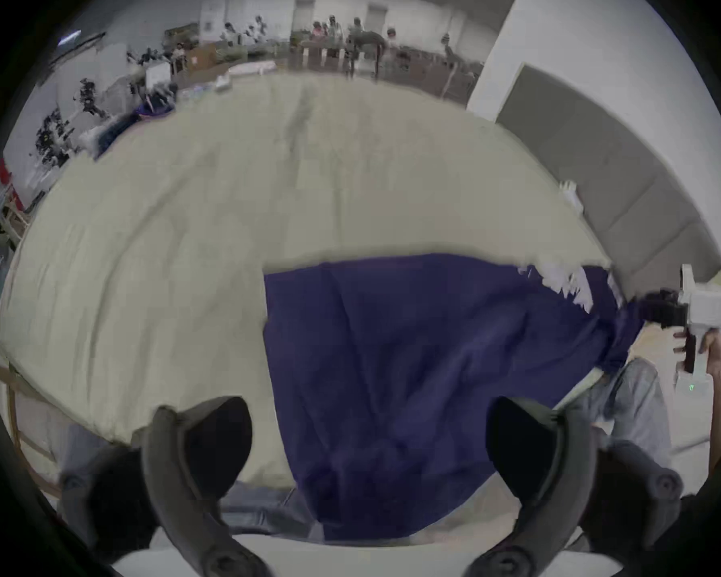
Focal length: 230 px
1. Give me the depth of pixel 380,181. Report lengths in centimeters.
31.6 cm.
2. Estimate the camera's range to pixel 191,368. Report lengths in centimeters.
16.6 cm.
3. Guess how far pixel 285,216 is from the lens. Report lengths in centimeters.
25.6 cm.
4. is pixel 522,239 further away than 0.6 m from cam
Nope.
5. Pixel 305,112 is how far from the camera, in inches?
16.5 in.
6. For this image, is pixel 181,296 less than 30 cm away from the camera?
Yep.
